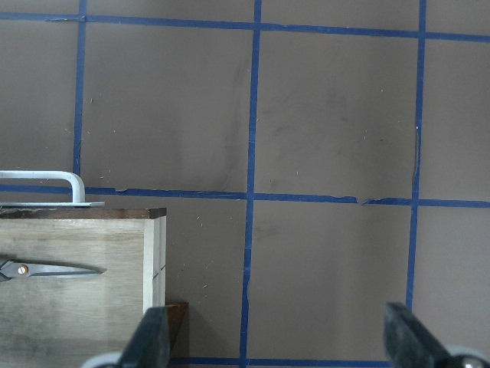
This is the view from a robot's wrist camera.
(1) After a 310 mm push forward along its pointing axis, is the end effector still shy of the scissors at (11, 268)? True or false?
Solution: False
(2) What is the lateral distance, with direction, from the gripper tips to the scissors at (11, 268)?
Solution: 260 mm to the left
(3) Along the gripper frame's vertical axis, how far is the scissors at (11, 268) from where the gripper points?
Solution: 51 mm down
